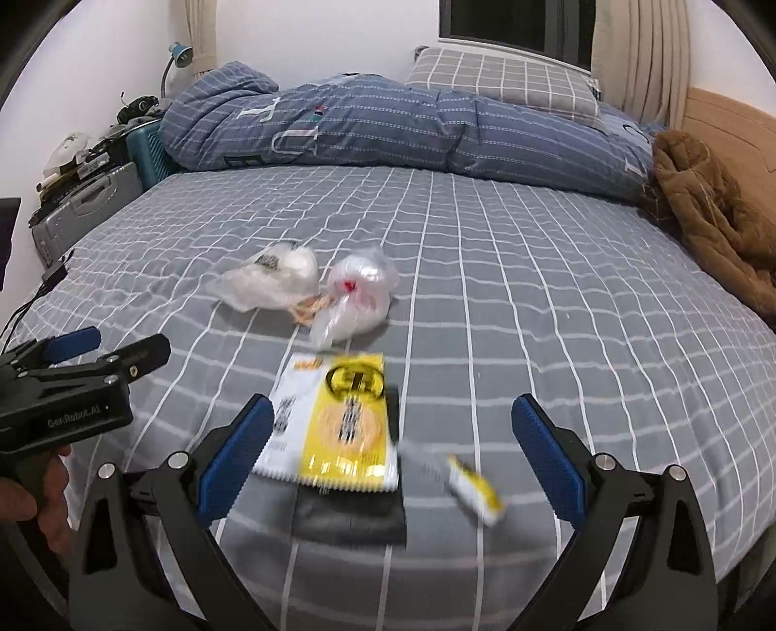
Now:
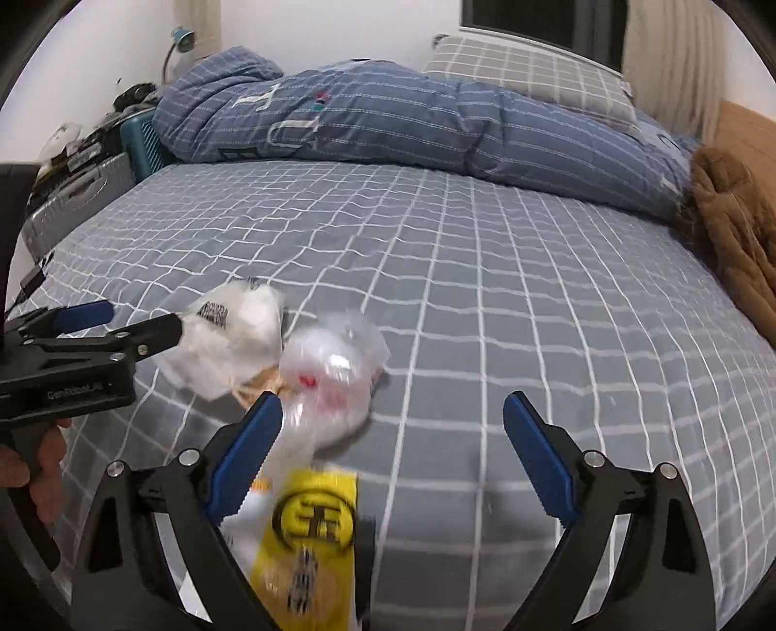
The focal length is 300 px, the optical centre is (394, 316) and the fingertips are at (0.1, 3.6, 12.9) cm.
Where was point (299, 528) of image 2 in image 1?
[345, 385]
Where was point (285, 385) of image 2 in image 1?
[329, 301]
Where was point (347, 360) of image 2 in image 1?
[376, 270]
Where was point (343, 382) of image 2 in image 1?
[374, 282]
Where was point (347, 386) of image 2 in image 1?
[377, 286]
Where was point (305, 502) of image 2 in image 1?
[348, 370]
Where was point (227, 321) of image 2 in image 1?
[278, 267]
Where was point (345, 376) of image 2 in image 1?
[376, 278]
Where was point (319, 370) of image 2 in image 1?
[358, 275]
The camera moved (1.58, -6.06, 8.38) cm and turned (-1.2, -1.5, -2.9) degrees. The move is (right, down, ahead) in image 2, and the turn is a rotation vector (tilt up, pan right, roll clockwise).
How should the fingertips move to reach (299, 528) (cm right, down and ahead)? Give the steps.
In image 1: (345, 385)
Lens distortion: too large to triangulate
Depth by eye ~ 11.1 cm
Right of the camera ~ -4.5 cm
Down from the camera ~ 10.1 cm
From the fingertips = (right, down, depth) - fingertips = (-4.5, 10.1, 11.1) - (0.1, 3.6, 12.9) = (-4.6, 6.5, -1.8) cm
If I closed now, would that point be between the fingertips? no
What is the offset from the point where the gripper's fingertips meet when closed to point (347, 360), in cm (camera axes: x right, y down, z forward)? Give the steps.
In image 1: (376, 270)
Lens distortion: small
Corrected for the turn = (376, 270) rotated by (1.2, 1.5, 2.9) degrees = (386, 263)
Shift in y = 263 - 360 = -97 px
Pixels from centre = 263 - 316 = -53 px
Depth = (focal length * move down - pixels from centre * move ahead) / shift = (300 * (-6.06) - (-53) * 8.38) / (-97) = (-1818 - (-444.14)) / (-97) = -1373.86 / (-97) = 14.2 cm
Right of the camera = (x - centre x) * depth / focal length = (347 - 394) * 14.2 / 300 = -2.2 cm
Down from the camera = (y - centre y) * depth / focal length = (360 - 316) * 14.2 / 300 = 2.1 cm
From the fingertips = (right, down, depth) - fingertips = (-2.2, 2.1, 14.2) - (0.1, 3.6, 12.9) = (-2.3, -1.5, 1.3) cm
If I closed now, would that point be between the fingertips? no
